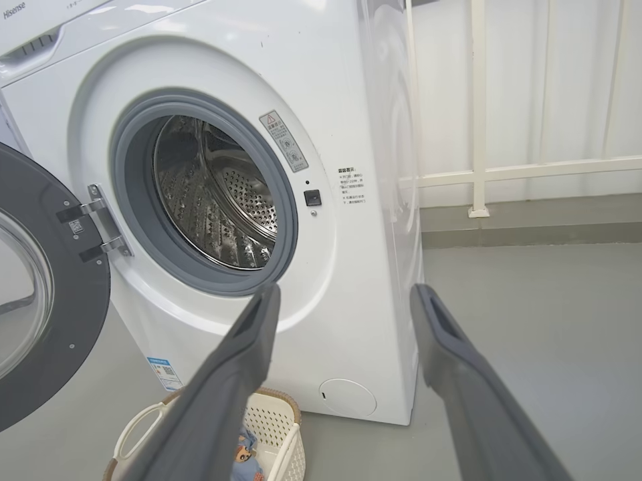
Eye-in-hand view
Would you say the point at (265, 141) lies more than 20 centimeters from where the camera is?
Yep.
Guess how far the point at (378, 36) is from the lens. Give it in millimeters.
Approx. 363 millimeters.
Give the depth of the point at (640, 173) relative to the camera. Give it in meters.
Approx. 1.009 meters.
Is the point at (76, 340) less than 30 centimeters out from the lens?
Nope.
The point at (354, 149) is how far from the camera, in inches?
Approx. 14.3 inches.
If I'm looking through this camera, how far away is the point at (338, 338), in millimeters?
Approx. 503 millimeters.
